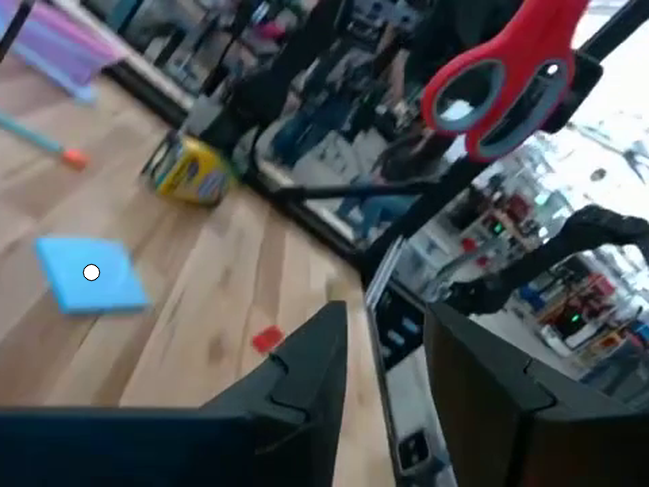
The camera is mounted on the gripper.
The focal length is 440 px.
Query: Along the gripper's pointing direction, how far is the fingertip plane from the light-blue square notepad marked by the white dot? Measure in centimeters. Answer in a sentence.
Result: Looking down the gripper's axis, the fingertips are behind the light-blue square notepad marked by the white dot by 25.4 centimetres.
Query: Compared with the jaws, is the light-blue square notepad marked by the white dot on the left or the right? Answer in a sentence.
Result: Aligning the TCP with the light-blue square notepad marked by the white dot requires a shift to the left.
